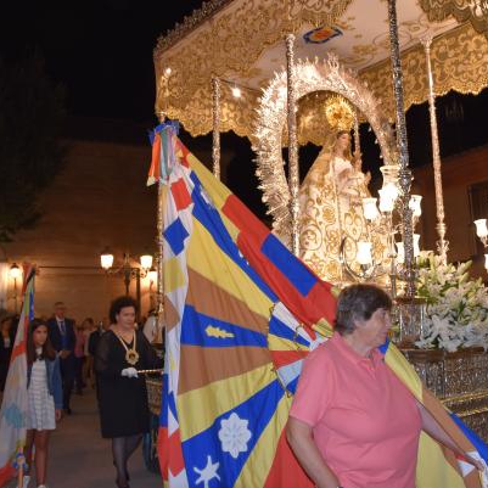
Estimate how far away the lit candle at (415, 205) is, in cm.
689.5
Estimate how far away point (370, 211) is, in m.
6.246
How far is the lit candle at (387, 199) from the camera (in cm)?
599.2
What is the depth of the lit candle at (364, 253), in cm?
550.0
